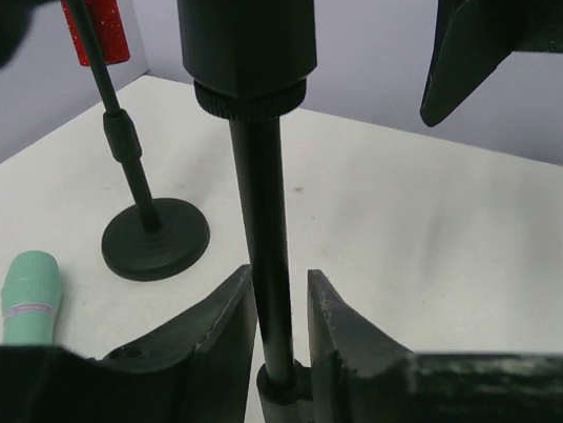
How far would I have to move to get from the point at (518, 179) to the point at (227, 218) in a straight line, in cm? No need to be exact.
36 cm.
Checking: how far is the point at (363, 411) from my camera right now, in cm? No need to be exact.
5 cm.
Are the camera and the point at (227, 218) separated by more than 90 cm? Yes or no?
No.
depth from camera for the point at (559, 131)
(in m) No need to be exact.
0.55 m.
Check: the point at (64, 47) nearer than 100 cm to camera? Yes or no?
Yes.
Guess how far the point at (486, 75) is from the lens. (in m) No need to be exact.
0.26 m.
